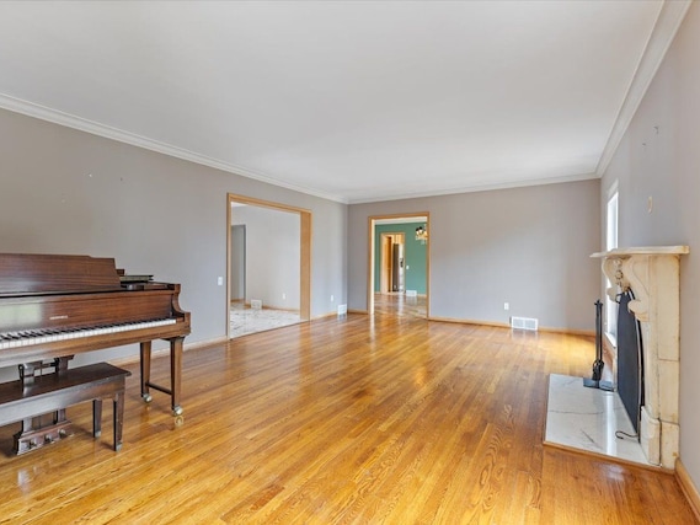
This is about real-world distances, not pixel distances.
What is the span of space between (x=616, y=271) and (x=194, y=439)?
10.2 feet

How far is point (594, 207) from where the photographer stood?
558 centimetres

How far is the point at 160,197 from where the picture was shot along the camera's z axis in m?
4.30

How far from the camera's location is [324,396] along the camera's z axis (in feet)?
10.1

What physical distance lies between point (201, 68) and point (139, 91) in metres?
0.76

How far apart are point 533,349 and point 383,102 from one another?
12.4 ft

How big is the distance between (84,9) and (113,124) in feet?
6.29

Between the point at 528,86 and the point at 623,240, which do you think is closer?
the point at 528,86

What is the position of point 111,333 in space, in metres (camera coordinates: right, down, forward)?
(-1.54, 0.46, 2.24)

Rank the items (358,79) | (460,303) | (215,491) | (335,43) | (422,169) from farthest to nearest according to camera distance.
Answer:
(460,303) → (422,169) → (358,79) → (335,43) → (215,491)

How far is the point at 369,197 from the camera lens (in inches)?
298

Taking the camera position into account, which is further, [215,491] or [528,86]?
[528,86]

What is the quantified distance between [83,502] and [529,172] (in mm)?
6212

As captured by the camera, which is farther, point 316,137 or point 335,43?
point 316,137

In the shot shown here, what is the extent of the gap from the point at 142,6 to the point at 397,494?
9.77ft

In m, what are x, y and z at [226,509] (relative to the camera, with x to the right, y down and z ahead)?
(-0.59, 1.19, 1.68)

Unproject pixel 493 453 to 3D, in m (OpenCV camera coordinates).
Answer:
(0.91, 1.20, 2.20)

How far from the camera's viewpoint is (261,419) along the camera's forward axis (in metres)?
2.63

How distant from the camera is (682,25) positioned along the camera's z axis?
193 cm

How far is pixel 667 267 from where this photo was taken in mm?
1994

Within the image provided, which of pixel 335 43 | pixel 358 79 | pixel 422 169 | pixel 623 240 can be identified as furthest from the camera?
pixel 422 169

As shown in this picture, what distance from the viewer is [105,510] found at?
5.44ft

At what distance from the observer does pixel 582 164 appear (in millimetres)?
5063
